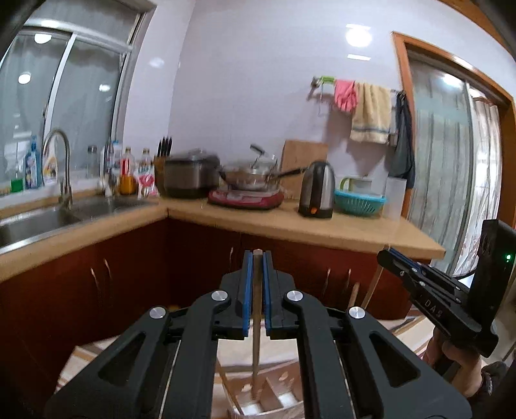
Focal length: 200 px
Width across the kettle, please. 5.3 inches
Along whichever side is longest, how long is the kettle? 8.6 inches
Work out how far the teal basket is from the camera's viewpoint. 32.8 inches
